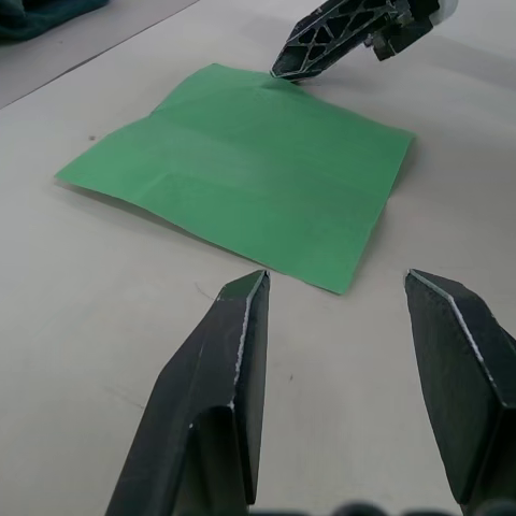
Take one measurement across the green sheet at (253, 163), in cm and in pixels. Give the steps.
Actual span ≈ 13.9 cm
Endpoints: (145, 118), (378, 216)
Apparent span = sqrt((378 - 145)^2 + (216 - 118)^2) = 253 px
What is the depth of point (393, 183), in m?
0.232
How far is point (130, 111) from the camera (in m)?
0.245
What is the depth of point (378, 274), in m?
0.188
